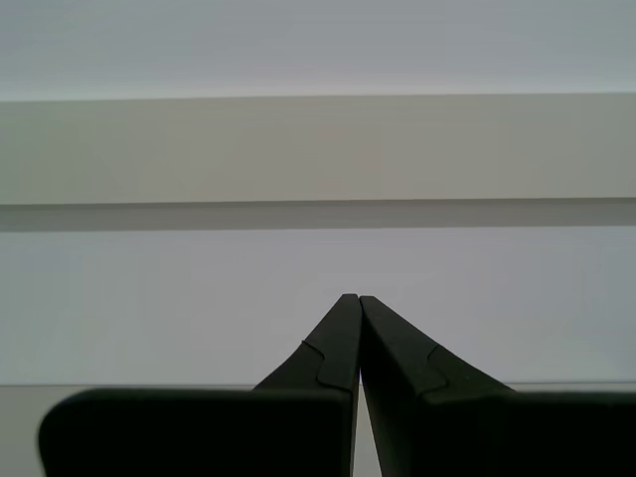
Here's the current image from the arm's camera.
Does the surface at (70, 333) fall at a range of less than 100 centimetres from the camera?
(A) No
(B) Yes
B
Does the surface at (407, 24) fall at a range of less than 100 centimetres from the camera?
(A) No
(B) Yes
B
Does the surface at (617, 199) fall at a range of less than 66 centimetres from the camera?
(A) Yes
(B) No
A
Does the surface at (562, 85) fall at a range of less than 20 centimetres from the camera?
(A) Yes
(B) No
B
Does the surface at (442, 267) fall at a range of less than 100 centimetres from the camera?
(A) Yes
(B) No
A
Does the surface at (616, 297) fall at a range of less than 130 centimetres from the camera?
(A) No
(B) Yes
B
